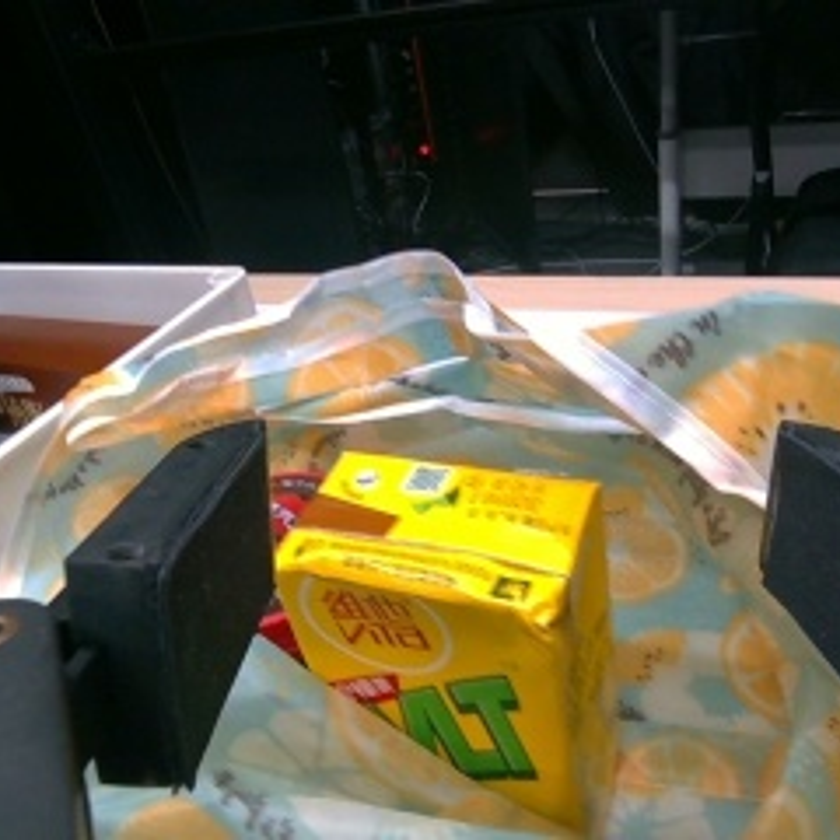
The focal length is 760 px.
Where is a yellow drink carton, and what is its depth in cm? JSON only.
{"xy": [442, 593], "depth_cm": 14.6}
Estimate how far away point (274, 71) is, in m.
1.471
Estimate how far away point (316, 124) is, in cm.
153.9
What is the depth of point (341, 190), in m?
1.627
